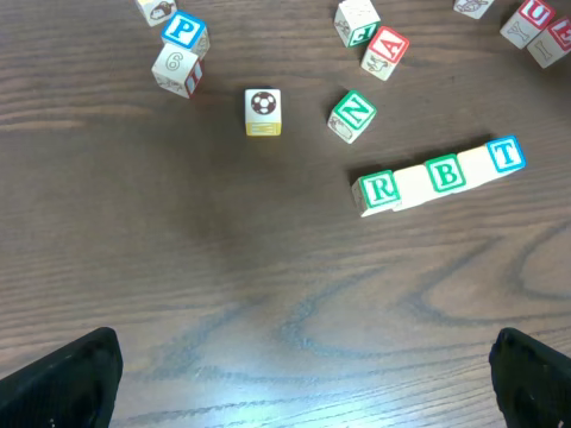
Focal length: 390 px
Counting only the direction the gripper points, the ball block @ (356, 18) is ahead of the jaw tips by 0.322 meters.
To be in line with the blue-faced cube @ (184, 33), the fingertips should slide 0.101 meters to the left.
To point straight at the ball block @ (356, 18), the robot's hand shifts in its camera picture up.
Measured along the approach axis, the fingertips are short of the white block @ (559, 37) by 0.334 meters.
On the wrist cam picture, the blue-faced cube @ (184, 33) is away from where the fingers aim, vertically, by 0.066 meters up.
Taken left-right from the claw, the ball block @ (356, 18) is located 0.048 meters to the right.
